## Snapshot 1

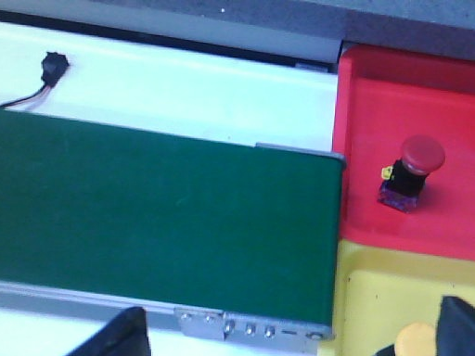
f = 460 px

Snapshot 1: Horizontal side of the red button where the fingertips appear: left
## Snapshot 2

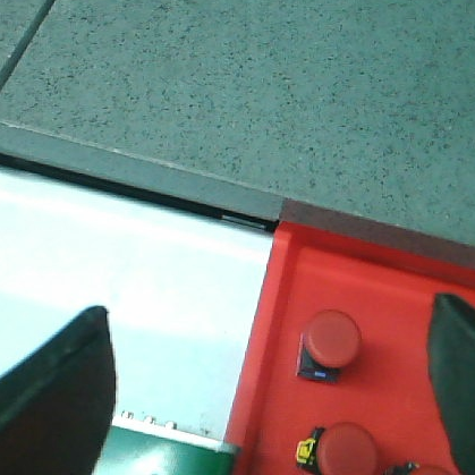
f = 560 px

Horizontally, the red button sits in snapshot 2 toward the right.
